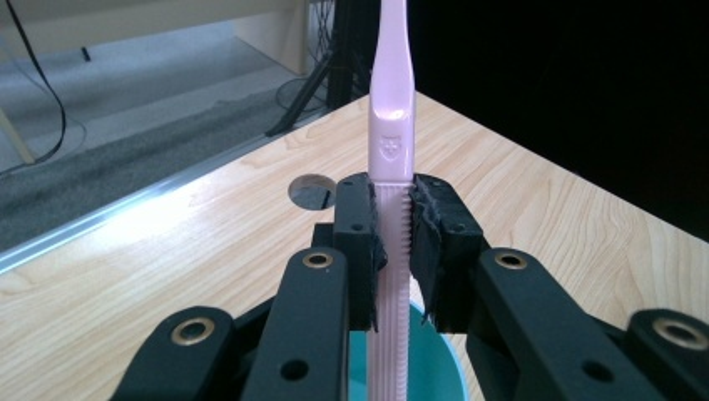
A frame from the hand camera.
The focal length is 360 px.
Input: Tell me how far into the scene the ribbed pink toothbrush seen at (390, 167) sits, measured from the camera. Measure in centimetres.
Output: 9.2 cm
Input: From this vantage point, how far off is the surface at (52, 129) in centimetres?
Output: 130.7 cm
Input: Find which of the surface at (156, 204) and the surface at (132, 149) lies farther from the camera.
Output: the surface at (132, 149)
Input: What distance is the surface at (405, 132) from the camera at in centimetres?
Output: 8.9 cm
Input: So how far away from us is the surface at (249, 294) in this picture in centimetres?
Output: 26.8 cm
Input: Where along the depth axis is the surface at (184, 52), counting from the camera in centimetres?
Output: 184.7 cm
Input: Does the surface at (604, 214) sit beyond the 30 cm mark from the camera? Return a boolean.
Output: true
